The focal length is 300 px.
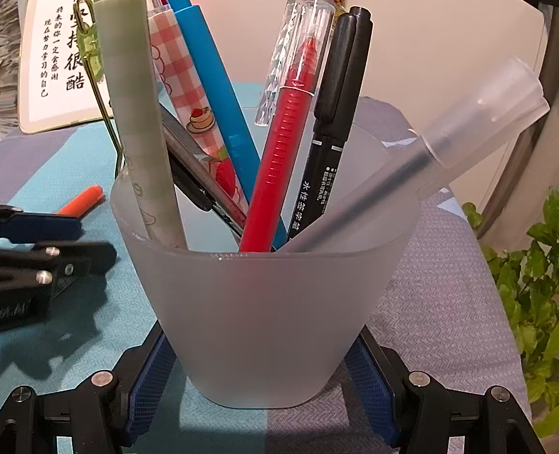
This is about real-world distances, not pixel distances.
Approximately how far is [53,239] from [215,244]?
119 mm

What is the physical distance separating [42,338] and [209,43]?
0.156 m

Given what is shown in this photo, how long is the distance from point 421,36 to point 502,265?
1.483 feet

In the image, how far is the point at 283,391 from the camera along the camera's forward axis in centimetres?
9.3

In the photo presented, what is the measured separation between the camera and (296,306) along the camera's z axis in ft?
0.196

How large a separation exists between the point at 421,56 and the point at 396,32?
7.0 cm

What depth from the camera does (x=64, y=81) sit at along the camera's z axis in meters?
0.280

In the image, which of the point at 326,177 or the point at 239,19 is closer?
the point at 326,177

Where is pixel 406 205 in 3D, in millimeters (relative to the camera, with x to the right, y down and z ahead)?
(29, -5, 64)

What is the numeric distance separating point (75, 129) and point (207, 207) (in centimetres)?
32.8

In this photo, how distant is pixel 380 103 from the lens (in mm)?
423

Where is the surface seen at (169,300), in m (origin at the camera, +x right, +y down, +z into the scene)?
(-0.025, 0.017, 0.064)

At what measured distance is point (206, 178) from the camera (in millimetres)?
82

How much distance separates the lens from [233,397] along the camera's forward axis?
0.314ft

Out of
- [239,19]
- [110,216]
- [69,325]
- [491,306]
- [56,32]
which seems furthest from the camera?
[239,19]

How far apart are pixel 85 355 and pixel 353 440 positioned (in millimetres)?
128

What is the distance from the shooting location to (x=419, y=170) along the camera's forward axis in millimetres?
57

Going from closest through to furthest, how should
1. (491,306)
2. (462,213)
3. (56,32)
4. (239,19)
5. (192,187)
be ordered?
1. (192,187)
2. (491,306)
3. (462,213)
4. (56,32)
5. (239,19)

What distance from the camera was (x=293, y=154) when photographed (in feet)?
0.269

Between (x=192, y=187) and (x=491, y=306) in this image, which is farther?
(x=491, y=306)

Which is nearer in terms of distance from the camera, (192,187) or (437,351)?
(192,187)

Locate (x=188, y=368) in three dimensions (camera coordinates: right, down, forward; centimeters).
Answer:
(-3.1, 4.8, 9.1)

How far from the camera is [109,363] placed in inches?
4.42
